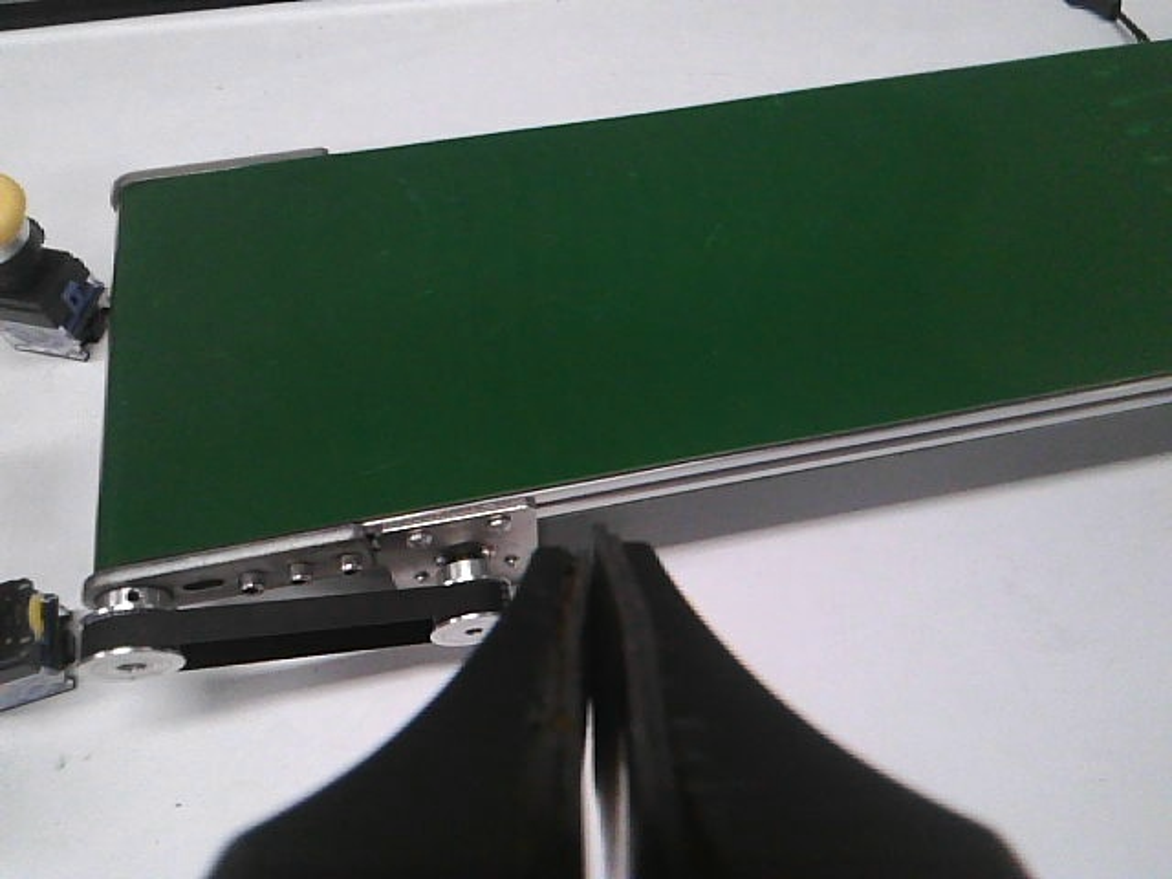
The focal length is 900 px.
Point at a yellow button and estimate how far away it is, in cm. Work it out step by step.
Position in the image: (10, 191)
Edge pixels: (12, 180), (12, 240)
Span in pixels = 240 - 180 = 60 px
True span ≈ 2.3 cm
Distance from the camera = focal length × true span / span in pixels = 900 × 2.3 / 60 = 34.5 cm
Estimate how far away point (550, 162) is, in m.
0.339
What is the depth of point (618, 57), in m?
0.474
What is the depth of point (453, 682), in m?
0.080
